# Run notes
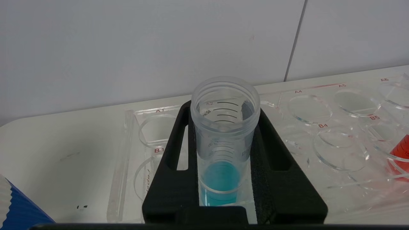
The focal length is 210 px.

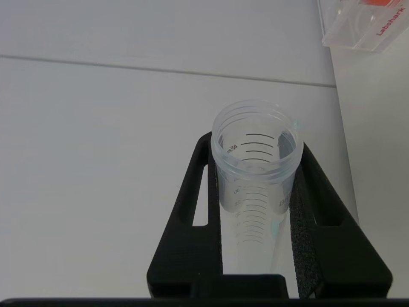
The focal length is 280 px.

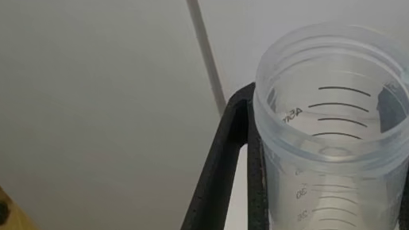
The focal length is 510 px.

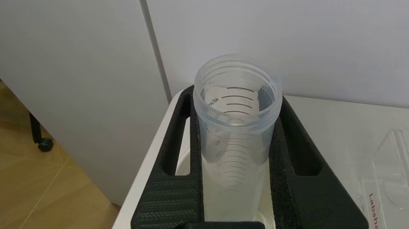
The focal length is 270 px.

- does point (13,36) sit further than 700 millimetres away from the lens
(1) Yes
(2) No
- 2
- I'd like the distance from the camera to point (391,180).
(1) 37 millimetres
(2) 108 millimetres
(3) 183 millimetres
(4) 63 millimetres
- 3
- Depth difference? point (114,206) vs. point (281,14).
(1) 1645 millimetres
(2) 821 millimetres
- 2
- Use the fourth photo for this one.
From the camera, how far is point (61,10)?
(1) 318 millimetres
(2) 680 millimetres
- 1
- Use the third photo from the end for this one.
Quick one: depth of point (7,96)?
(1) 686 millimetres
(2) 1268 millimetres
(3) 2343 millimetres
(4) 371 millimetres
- 4
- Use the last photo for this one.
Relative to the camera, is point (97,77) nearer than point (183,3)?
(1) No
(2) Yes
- 1
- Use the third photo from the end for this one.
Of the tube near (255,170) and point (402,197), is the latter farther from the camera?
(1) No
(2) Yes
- 2
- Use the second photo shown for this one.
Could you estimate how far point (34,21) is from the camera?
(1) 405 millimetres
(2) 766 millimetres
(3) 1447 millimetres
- 1
